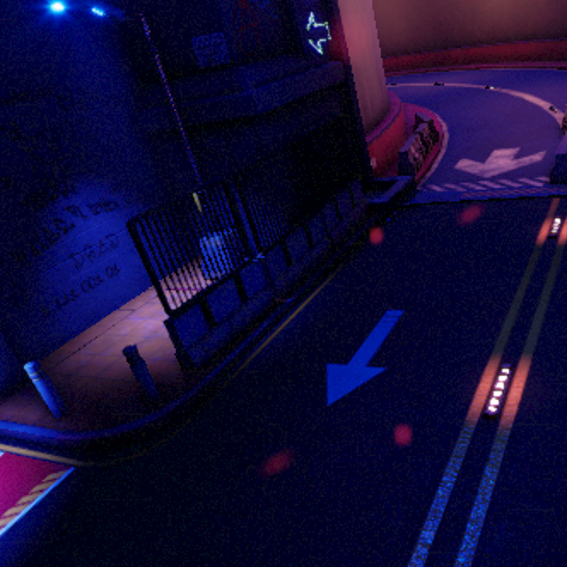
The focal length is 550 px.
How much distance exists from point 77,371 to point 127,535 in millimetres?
4968

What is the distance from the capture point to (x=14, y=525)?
818cm

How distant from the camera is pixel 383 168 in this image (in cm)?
1971

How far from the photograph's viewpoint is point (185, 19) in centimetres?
1331

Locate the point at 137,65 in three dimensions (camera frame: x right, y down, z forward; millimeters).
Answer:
(-3349, -5233, 14654)

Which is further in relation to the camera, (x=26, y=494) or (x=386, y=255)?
(x=386, y=255)

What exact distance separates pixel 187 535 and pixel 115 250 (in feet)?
28.2

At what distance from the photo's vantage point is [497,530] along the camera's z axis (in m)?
5.47

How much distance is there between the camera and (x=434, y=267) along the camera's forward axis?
11.9 meters

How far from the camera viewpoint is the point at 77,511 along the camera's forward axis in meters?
8.02

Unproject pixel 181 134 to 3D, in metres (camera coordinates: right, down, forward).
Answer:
(-2.12, -3.30, 13.23)

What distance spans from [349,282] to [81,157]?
6560mm

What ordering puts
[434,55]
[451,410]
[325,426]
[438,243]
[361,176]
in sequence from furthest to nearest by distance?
1. [434,55]
2. [361,176]
3. [438,243]
4. [325,426]
5. [451,410]

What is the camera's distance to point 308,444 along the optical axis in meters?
7.75

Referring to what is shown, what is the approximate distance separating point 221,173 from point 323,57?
16.0 ft

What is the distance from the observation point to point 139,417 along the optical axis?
9.39 metres

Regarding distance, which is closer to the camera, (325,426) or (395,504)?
(395,504)

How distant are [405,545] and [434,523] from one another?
423 mm

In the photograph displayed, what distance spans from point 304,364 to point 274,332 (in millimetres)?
1614

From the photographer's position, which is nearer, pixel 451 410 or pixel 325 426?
pixel 451 410

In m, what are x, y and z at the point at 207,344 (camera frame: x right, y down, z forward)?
(-1.30, 1.15, 10.48)

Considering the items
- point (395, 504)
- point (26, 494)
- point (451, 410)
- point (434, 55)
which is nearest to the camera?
point (395, 504)

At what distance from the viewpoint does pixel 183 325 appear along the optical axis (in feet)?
33.2
